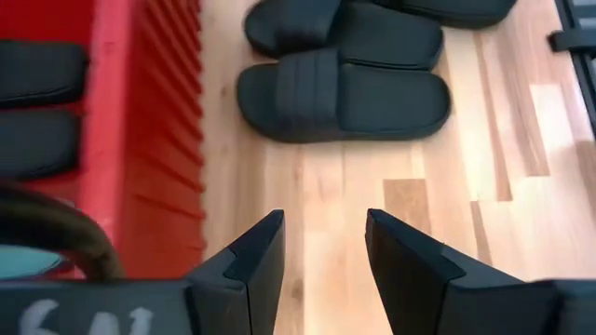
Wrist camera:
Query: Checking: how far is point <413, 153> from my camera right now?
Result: approx. 13.4 in
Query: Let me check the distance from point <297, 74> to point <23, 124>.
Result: approx. 12.6 in
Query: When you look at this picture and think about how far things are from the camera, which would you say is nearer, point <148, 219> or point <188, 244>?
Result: point <148, 219>
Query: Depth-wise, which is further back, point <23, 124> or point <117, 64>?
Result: point <23, 124>
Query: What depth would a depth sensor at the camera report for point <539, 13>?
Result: approx. 14.8 in
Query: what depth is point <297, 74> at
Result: approx. 12.7 in
